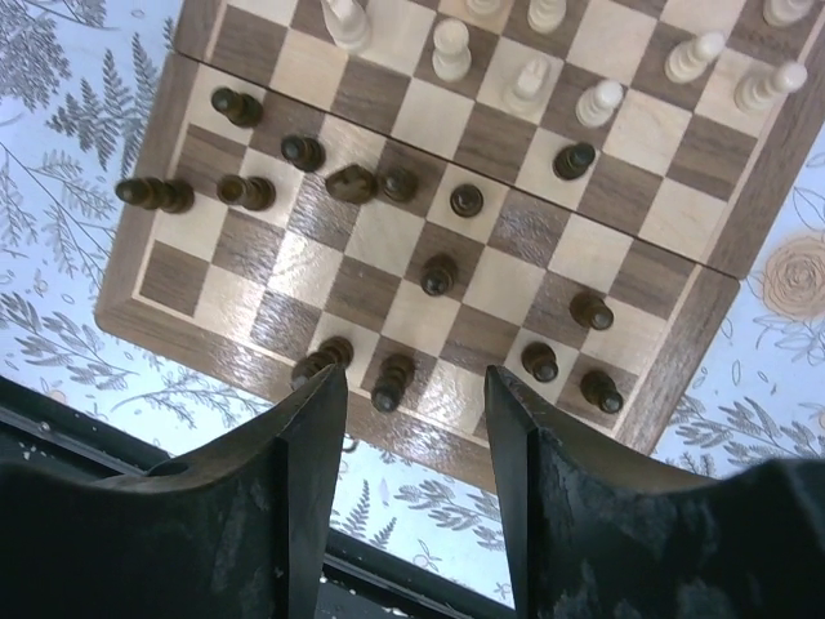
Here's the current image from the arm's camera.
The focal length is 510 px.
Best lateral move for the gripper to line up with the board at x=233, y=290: left.
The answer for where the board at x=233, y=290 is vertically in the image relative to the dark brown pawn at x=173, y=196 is down.
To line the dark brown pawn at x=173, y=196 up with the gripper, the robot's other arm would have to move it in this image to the right.
